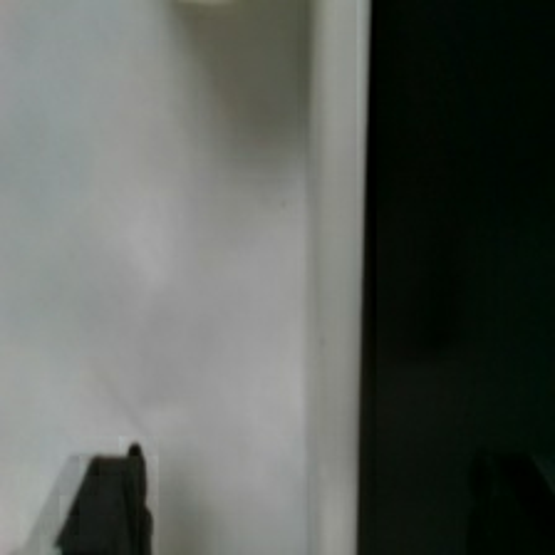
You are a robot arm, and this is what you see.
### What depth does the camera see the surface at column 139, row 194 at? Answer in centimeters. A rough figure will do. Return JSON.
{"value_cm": 9}

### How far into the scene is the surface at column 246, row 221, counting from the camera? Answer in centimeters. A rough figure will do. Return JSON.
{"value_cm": 9}

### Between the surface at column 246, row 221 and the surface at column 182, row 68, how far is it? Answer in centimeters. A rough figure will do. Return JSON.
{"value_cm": 2}

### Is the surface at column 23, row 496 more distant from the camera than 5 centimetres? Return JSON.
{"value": true}

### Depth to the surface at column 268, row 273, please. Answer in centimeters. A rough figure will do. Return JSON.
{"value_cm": 9}

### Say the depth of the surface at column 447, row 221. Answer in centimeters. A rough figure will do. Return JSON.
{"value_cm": 8}

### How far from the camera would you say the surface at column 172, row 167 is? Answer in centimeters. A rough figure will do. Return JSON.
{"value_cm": 9}

